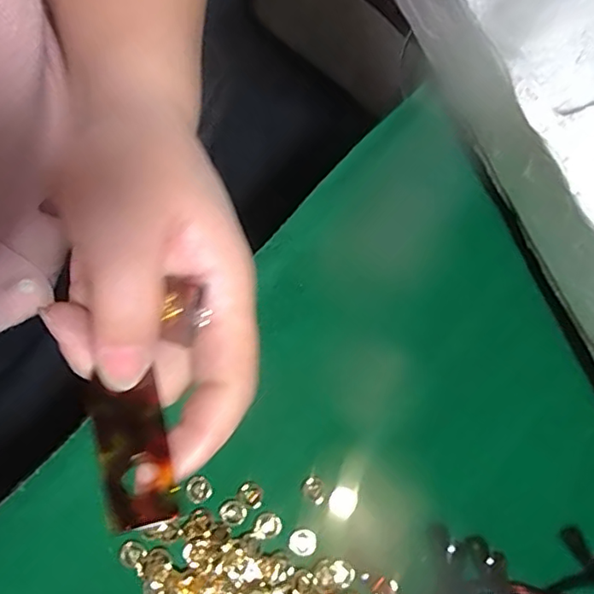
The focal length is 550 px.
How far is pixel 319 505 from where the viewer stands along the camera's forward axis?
0.896 ft

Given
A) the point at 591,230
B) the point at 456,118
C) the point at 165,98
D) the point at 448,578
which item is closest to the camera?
the point at 165,98

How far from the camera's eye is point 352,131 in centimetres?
113.1

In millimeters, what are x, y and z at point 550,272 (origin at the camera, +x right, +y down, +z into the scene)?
(132, -13, 288)

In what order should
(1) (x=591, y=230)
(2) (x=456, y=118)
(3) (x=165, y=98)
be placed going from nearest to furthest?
1. (3) (x=165, y=98)
2. (1) (x=591, y=230)
3. (2) (x=456, y=118)

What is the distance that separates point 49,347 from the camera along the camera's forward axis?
16.45 inches

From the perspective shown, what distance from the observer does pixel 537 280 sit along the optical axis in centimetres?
30.0

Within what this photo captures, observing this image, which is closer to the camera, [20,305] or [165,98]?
[165,98]

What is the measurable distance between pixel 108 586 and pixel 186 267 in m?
0.180

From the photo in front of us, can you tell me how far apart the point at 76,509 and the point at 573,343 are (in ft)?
0.869

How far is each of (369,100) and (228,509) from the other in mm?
955

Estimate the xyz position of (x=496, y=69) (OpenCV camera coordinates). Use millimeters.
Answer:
(95, -109, 265)

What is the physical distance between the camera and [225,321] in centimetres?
17.6

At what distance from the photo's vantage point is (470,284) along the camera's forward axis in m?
0.304

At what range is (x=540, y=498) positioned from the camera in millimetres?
281

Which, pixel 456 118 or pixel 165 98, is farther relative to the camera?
pixel 456 118

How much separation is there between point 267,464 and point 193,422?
0.393 feet

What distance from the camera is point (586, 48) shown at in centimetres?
32.0

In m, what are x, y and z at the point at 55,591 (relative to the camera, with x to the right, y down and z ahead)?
(-0.114, 0.139, 0.260)

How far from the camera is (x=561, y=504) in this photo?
0.281 metres

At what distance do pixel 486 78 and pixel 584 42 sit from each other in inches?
3.66

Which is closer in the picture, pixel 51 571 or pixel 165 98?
pixel 165 98

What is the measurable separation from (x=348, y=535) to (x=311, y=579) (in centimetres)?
2.7
